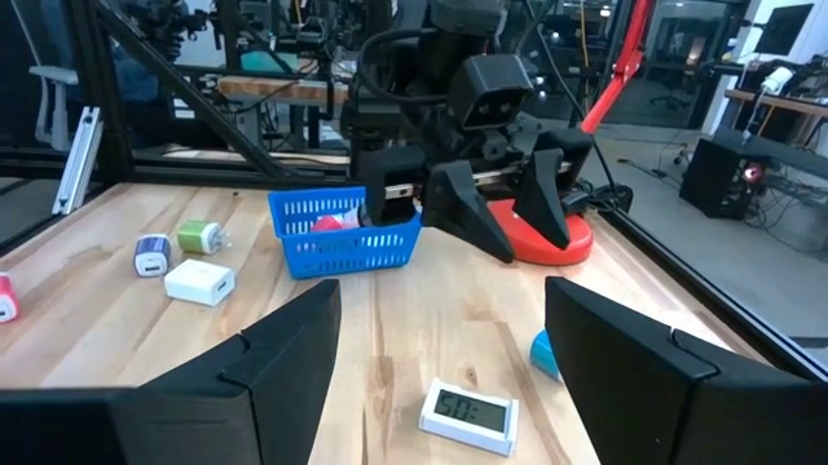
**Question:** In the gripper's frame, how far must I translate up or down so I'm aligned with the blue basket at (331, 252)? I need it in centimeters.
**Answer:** It's 11.3 cm down in the gripper's frame.

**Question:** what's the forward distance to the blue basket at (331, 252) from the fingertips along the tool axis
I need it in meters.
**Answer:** The blue basket at (331, 252) is 0.286 m ahead.

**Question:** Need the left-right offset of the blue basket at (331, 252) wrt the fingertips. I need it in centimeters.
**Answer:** Approximately 9.0 cm left.

